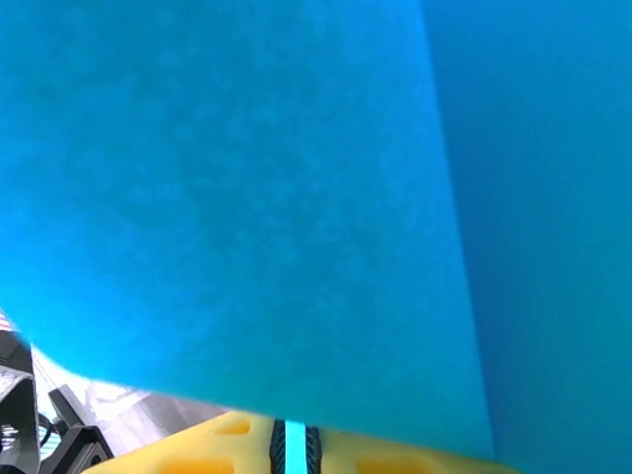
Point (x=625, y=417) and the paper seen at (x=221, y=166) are 4.8 centimetres apart.
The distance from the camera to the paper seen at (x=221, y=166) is 5.0 centimetres.
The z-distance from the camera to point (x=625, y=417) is 5.0 centimetres.
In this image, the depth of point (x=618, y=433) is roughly 5.1 centimetres.
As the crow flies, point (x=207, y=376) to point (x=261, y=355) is 0.8 centimetres.
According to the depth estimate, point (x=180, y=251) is 5.4 centimetres from the camera.
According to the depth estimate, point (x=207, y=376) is 6.3 centimetres from the camera.
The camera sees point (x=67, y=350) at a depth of 6.0 centimetres.
